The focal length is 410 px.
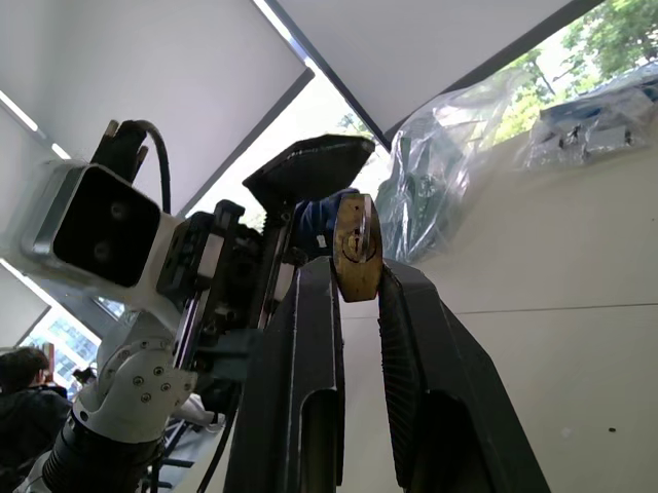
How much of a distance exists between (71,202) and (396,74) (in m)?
0.75

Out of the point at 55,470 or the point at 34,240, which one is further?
the point at 55,470

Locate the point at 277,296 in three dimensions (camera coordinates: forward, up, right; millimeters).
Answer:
(181, -22, -21)

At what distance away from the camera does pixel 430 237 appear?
21.22 inches

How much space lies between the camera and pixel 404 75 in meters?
0.78

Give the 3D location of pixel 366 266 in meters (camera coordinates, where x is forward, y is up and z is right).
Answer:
(0.096, -0.005, 0.010)

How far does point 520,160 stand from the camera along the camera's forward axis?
49.0 centimetres

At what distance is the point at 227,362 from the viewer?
6.32 inches

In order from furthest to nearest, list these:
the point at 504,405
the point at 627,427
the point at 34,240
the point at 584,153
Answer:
the point at 584,153
the point at 627,427
the point at 34,240
the point at 504,405

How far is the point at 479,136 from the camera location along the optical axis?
0.55 m

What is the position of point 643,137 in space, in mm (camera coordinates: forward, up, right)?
(370, 101, 296)

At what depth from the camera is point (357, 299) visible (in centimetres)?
9.7

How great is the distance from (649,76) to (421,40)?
16.27 inches

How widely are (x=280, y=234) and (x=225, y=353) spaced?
2.22 inches

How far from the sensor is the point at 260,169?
0.596ft

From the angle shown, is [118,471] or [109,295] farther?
[118,471]

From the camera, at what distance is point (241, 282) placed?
0.18m

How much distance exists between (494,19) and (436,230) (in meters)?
0.37

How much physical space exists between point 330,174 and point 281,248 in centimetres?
4.1

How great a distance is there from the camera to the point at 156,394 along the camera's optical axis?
0.23 metres

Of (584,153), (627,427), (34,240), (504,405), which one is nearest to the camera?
(504,405)

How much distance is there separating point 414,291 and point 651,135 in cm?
41.7
